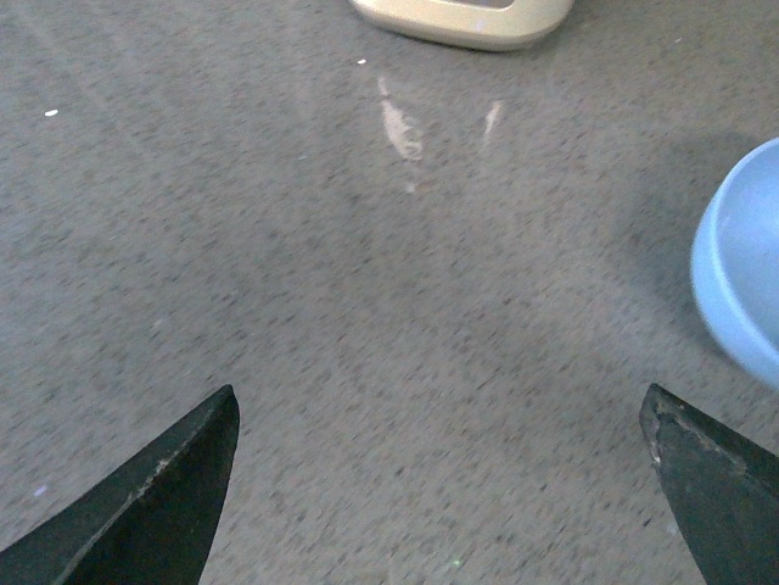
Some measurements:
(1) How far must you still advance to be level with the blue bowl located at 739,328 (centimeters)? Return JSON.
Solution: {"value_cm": 8.8}
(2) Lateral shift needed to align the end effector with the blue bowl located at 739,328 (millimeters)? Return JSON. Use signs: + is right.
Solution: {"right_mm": 135}
